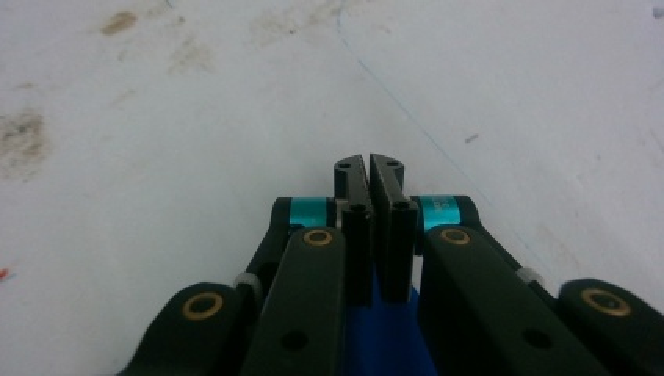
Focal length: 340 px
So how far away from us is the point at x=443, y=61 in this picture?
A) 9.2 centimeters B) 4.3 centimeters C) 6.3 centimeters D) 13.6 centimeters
D
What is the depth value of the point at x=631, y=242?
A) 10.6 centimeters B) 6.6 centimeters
A
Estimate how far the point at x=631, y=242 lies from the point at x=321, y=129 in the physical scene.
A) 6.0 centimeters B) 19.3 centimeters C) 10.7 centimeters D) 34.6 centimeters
C
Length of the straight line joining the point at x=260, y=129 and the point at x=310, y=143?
2.0 centimeters
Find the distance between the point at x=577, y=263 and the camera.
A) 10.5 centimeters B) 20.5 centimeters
A
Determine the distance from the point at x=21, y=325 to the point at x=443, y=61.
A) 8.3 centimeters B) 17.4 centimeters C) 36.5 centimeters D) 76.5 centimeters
B
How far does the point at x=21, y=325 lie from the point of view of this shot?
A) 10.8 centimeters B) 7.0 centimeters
A
